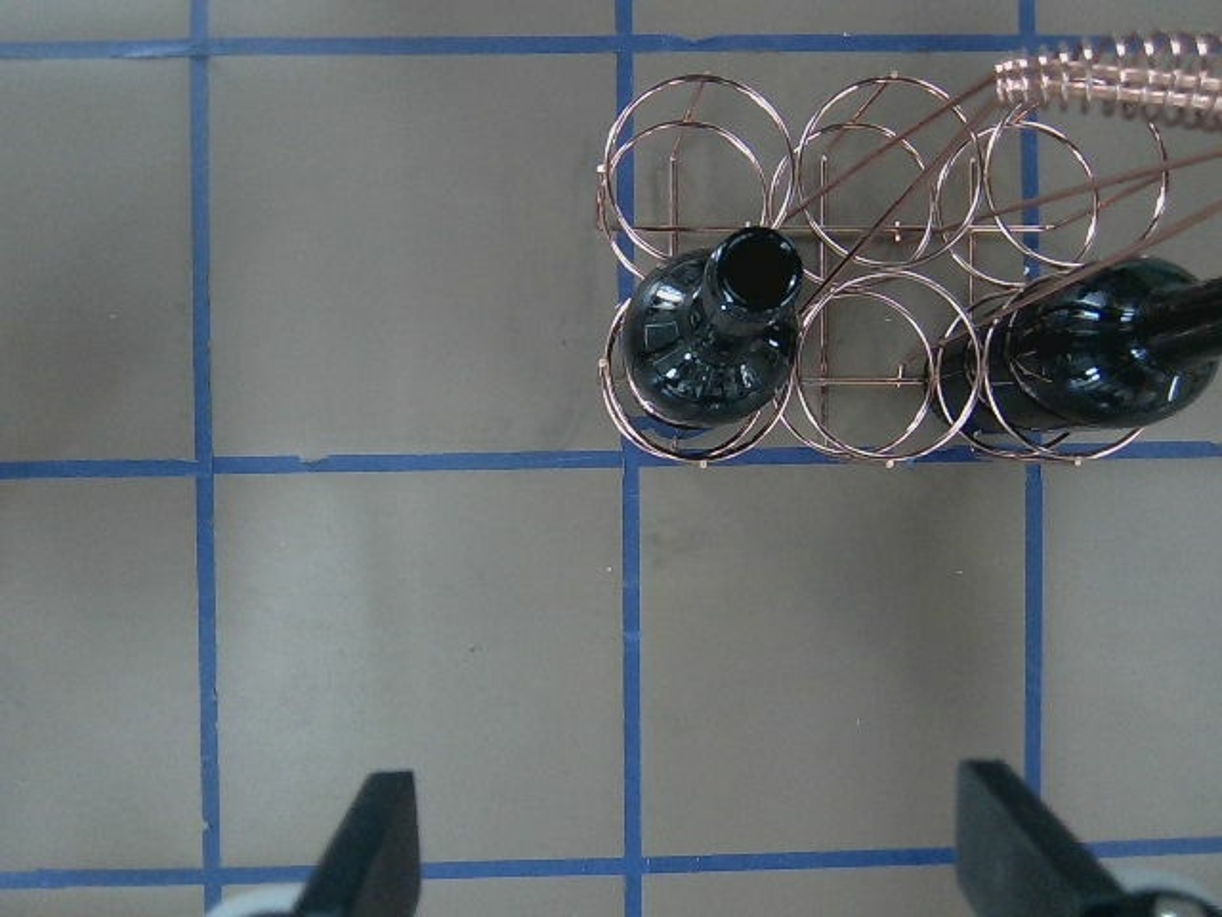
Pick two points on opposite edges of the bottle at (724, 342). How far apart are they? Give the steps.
Physical size: about 6.8 cm
Opposite edges: (686, 252), (753, 411)
Apparent size = sqrt((753 - 686)^2 + (411 - 252)^2) = 173 px
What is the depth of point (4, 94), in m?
0.496
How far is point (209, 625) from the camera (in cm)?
50.7
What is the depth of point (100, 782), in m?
0.508
